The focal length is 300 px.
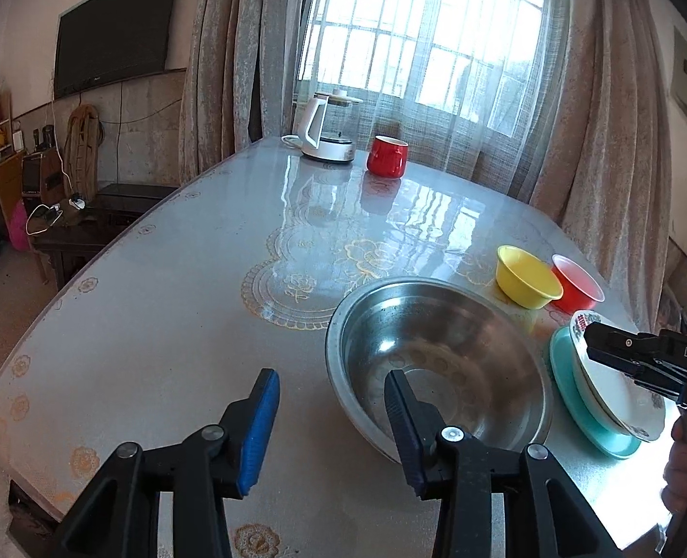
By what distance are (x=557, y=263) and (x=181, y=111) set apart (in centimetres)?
139.4

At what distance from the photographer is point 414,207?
0.548 metres

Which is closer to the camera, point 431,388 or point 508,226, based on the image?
point 431,388

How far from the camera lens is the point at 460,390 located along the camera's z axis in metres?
0.229

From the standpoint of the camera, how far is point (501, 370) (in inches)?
8.65

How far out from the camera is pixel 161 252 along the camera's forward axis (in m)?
0.301

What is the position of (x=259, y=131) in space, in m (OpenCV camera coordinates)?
(-0.317, -0.575, 1.010)

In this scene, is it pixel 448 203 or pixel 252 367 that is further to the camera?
pixel 448 203

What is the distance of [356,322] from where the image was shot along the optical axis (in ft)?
0.700

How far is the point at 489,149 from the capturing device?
1050 millimetres

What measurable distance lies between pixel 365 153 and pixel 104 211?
1.217m

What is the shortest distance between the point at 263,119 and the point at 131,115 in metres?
0.838

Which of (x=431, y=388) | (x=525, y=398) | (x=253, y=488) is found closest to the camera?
(x=253, y=488)

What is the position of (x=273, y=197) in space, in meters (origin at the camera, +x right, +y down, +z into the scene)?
(-0.114, -0.135, 0.464)

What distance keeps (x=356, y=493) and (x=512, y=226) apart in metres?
0.675

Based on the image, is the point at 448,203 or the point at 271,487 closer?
the point at 271,487

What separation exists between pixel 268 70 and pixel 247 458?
115.1 centimetres

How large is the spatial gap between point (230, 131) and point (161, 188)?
0.494 metres

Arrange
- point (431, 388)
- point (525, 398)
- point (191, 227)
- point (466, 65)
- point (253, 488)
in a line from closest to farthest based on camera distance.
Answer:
point (253, 488)
point (525, 398)
point (431, 388)
point (191, 227)
point (466, 65)

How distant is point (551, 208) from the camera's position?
97.0 centimetres

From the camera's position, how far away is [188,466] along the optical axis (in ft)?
0.185

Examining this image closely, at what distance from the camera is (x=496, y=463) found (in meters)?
0.065

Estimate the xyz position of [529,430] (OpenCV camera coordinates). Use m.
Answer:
(0.130, 0.101, 0.155)
